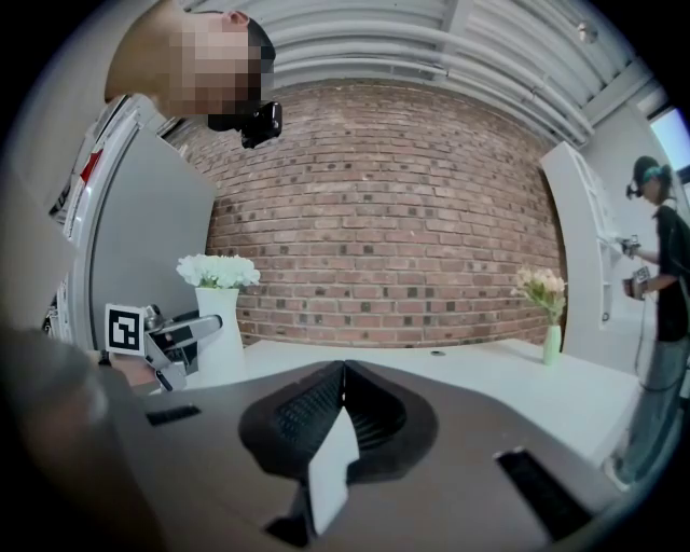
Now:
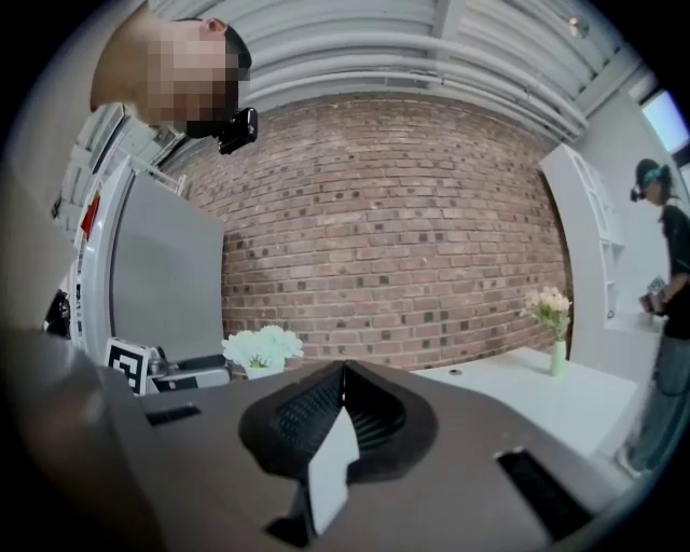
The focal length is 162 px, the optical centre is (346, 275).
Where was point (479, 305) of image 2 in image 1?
[467, 287]
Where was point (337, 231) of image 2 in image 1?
[326, 199]
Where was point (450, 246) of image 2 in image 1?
[440, 223]
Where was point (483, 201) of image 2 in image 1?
[478, 185]
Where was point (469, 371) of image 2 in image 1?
[453, 354]
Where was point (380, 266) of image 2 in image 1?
[365, 236]
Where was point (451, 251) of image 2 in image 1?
[440, 228]
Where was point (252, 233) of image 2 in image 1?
[243, 198]
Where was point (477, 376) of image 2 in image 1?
[462, 361]
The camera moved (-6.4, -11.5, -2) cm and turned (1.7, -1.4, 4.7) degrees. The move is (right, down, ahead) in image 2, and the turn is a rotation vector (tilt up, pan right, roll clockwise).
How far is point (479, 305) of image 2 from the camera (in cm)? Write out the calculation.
Match in image 1: (467, 287)
Lens distortion: too large to triangulate
Estimated depth ≈ 63.1 cm
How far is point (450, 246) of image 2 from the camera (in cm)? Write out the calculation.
Match in image 1: (440, 223)
Lens distortion: too large to triangulate
Estimated depth ≈ 67.3 cm
